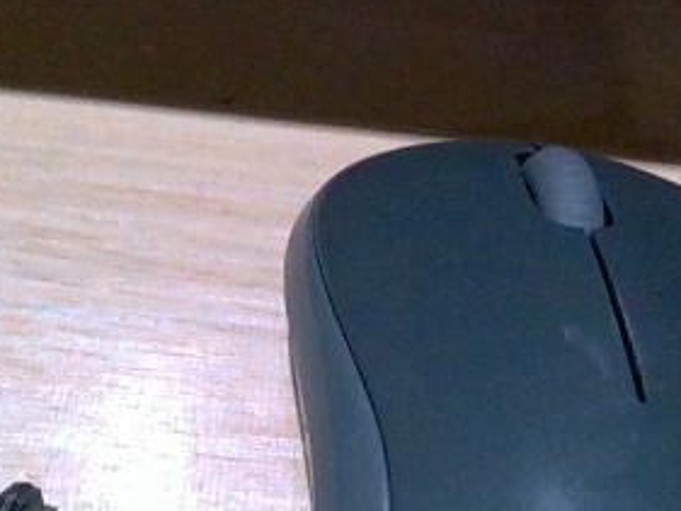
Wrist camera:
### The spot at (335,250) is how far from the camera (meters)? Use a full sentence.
Measured from the camera, the spot at (335,250) is 0.101 meters away.

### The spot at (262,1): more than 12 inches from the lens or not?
no

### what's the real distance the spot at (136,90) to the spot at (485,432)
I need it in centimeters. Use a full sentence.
The segment joining the spot at (136,90) and the spot at (485,432) has a length of 7.8 centimeters.

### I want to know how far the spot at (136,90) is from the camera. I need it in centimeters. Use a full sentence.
In camera coordinates, the spot at (136,90) has a depth of 13.7 centimeters.

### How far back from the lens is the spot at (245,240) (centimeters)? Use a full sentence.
The z-distance from the camera to the spot at (245,240) is 12.6 centimeters.

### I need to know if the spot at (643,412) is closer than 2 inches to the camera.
no

